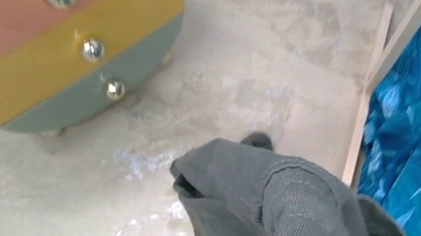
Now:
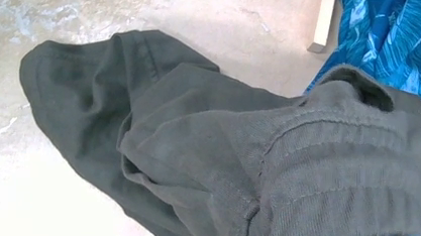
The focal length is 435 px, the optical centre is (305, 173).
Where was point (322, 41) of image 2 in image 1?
[347, 184]
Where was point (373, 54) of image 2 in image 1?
[381, 192]
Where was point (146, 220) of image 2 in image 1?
out of view
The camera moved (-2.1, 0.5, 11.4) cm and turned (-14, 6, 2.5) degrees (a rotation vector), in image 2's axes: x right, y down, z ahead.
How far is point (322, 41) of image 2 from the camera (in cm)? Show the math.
Same point in image 1: (347, 184)
Lens distortion: small
With the camera's turn undone = (347, 184) rotated by (14, -6, -2.5) degrees = (300, 75)
Disparity in y = 75 - 41 = 34 px
Pixels from centre = 75 - 173 = -98 px
Depth = (focal length * move down - pixels from centre * move ahead) / disparity = (435 * 0.5 - (-98) * 11.4) / 34 = (217.5 - (-1117.2)) / 34 = 1334.7 / 34 = 39.3 cm
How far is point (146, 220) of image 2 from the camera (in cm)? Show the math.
Same point in image 1: out of view, so can't triangulate
Estimated depth: about 34.3 cm
